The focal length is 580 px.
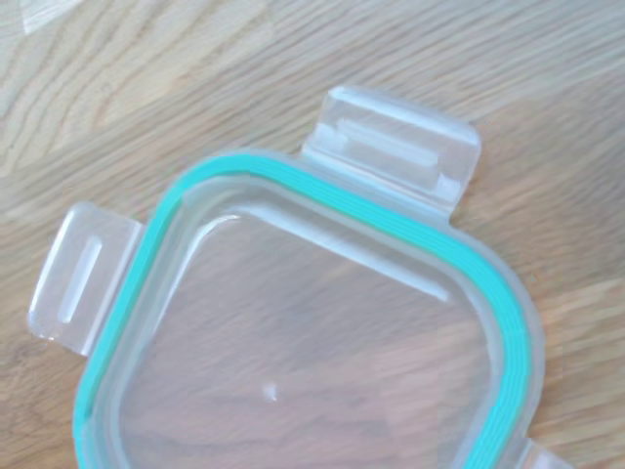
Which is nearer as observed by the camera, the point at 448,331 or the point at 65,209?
the point at 448,331

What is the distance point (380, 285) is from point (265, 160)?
5.3 centimetres

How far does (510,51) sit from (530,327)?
0.074 metres

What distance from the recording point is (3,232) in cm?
22.7

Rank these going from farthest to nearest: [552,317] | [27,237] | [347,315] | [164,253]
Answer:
[27,237] > [164,253] > [347,315] > [552,317]

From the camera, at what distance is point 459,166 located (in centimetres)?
16.2

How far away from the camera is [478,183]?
160mm

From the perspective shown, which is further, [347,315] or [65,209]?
[65,209]

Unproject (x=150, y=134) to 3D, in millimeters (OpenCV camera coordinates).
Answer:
(-59, -36, 204)

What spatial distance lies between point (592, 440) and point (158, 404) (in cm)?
12.9

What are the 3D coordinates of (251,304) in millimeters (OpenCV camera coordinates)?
(-22, 21, 183)

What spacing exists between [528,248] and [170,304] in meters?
0.114

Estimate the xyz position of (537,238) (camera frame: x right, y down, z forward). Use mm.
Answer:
(57, 0, 153)

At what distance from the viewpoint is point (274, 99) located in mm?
186

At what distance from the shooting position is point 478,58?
6.43 inches

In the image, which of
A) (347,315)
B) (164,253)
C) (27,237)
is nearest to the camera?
(347,315)

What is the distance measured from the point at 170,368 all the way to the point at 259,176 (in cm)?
7.0

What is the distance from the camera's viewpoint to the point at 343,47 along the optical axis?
17.9 cm

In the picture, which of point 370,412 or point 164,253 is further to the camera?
point 164,253

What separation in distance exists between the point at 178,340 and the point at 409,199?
0.088m

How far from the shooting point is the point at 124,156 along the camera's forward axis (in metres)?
0.208

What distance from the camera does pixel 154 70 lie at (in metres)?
0.206

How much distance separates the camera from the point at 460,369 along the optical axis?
15.8 centimetres
